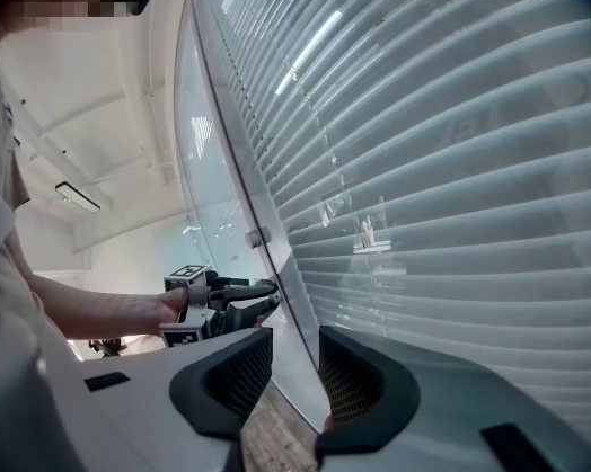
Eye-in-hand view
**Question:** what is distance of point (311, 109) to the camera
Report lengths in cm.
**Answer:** 16.0 centimeters.

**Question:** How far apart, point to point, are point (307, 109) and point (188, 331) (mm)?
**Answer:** 294 millimeters.

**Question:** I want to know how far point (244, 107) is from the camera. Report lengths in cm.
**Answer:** 25.7 centimeters.

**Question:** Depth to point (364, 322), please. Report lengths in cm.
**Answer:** 19.3 centimeters.

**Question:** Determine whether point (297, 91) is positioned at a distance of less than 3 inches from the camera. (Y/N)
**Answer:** N.

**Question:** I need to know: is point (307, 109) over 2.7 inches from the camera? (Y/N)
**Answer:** Y.

